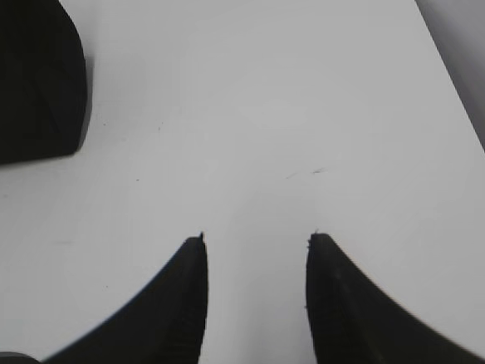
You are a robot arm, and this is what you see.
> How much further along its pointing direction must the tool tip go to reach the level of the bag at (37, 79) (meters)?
0.260 meters along the approach axis.
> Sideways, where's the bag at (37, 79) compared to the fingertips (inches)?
From here, 7.2 inches to the left.
